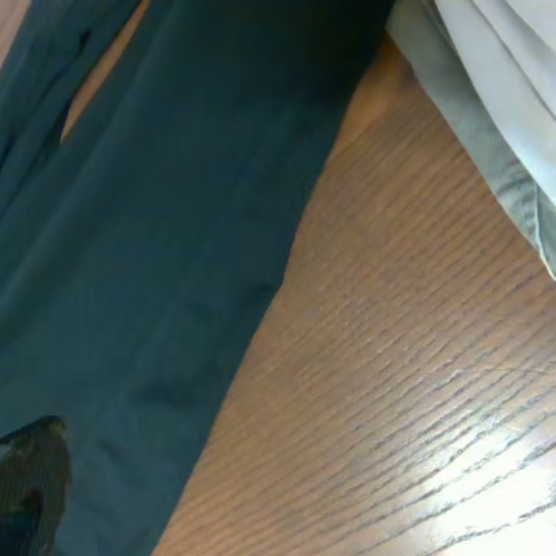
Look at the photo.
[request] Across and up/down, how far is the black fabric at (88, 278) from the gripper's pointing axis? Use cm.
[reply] In gripper coordinates, pointing the fingers straight at the black fabric at (88, 278) calls for a shift of 12.9cm left and 4.8cm down.
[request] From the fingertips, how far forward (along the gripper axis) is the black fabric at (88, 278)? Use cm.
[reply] Counting only the direction the gripper points, the black fabric is ahead of the jaw tips by 18.4cm.
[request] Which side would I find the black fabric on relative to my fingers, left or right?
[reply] To center on the black fabric, the arm must translate left.
